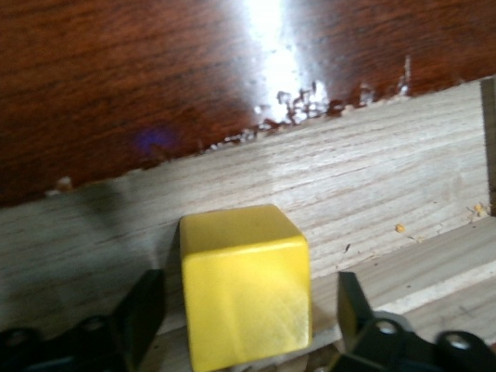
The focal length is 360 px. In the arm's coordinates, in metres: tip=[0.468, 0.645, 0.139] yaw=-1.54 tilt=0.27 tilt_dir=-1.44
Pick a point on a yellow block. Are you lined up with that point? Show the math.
Yellow block: pixel (247, 284)
Where the gripper would land: (254, 286)
Error right in the picture ≈ -0.009 m
Error up in the picture ≈ 0.013 m
Picture right, in the arm's axes = (cos(yaw), sin(yaw)) = (cos(-1.54), sin(-1.54)) = (0.031, -1.000)
Picture up, in the arm's axes = (-sin(yaw), cos(yaw)) = (1.000, 0.031)
Move = error right · picture right + error up · picture up = -0.009 · (0.031, -1.000) + 0.013 · (1.000, 0.031) = (0.013, 0.009) m
New position = tip + move = (0.468, 0.645) + (0.013, 0.009) = (0.481, 0.654) m
Distance to move = √(0.013² + 0.009²) = 0.016 m
Lined up (within 0.02 m)? 0.016 < 0.02, so yes
